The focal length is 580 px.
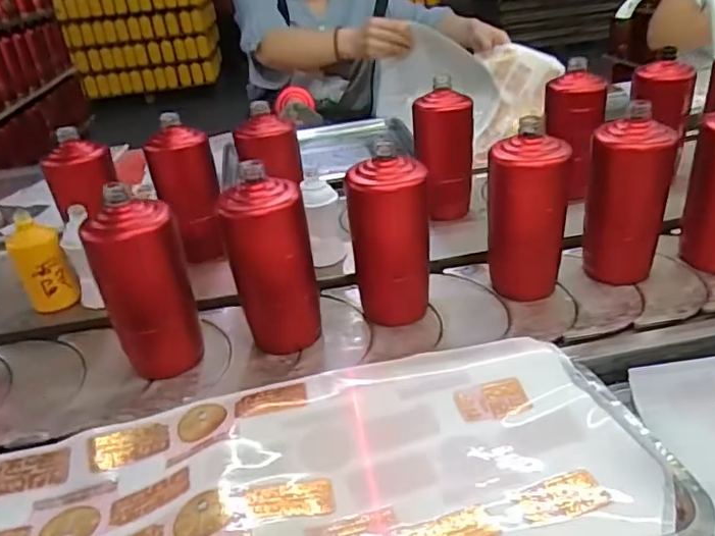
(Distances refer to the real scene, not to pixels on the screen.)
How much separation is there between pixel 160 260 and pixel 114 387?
5.68 inches

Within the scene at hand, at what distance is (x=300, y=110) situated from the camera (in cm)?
113.3

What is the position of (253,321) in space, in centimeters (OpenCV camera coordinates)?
(-10.6, 5.4, 59.7)

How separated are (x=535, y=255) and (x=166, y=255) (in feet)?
1.245

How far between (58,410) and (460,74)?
0.880 m

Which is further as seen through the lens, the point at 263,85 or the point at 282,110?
the point at 263,85

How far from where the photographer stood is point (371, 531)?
1.254 ft

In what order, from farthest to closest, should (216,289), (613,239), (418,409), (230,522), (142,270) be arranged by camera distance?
(216,289)
(613,239)
(142,270)
(418,409)
(230,522)

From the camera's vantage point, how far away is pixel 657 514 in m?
0.363

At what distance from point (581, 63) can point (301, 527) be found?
27.98 inches

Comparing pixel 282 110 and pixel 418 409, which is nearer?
pixel 418 409

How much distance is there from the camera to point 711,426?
0.484 metres

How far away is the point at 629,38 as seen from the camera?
2.480 m

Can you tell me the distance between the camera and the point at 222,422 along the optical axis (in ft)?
1.556

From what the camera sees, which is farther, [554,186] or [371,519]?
[554,186]

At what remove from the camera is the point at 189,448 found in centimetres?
46.1

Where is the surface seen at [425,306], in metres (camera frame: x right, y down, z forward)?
(0.077, 0.043, 0.657)

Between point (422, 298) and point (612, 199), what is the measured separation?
234 mm

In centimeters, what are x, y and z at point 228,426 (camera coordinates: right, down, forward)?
(-10.2, 12.7, 46.9)

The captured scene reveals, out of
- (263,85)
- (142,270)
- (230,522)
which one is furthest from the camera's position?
(263,85)

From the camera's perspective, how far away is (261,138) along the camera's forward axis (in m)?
0.773

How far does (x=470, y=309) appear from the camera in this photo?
651 millimetres

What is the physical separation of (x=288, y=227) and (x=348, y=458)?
0.731 ft
